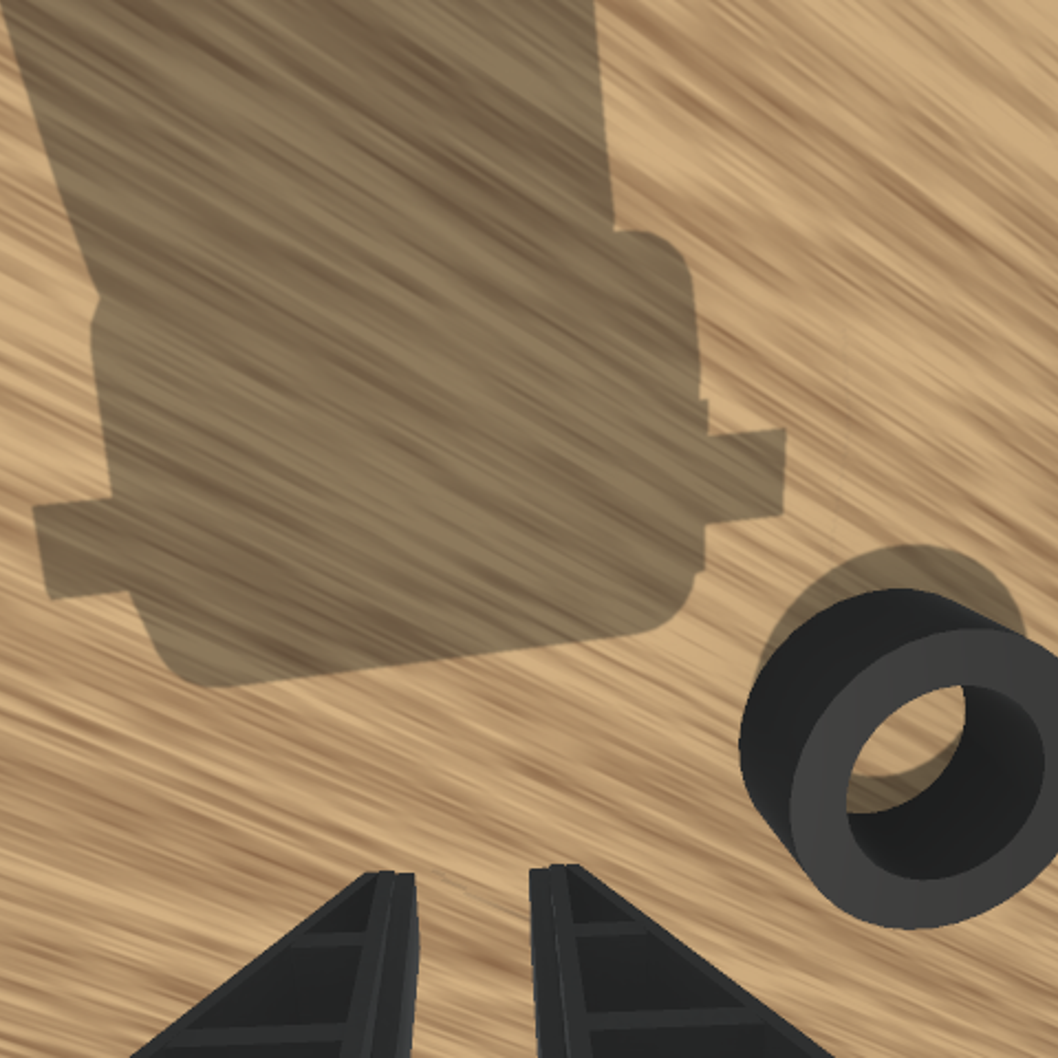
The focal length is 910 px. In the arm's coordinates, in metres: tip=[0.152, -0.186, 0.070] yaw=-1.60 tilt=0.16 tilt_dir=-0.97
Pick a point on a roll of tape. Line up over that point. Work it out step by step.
Roll of tape: pixel (973, 803)
Spot straight below the gripper: (439, 715)
Offset right in the picture ≈ 0.086 m
Offset up in the picture ≈ -0.020 m
Picture right, in the arm's axes = (cos(yaw), sin(yaw)) = (cos(-1.60), sin(-1.60)) = (-0.029, -1.000)
Picture up, in the arm's axes = (-sin(yaw), cos(yaw)) = (1.000, -0.029)
Move = offset right × picture right + offset up × picture up = 0.086 × (-0.029, -1.000) + (-0.020) × (1.000, -0.029) = (-0.022, -0.085) m
Target = tip + move = (0.152, -0.186) + (-0.022, -0.085) = (0.130, -0.271) m
Distance to move = √((-0.022)² + (-0.085)²) = 0.088 m
Lined up before moving (within 0.02 m)? 0.088 ≥ 0.02, so no
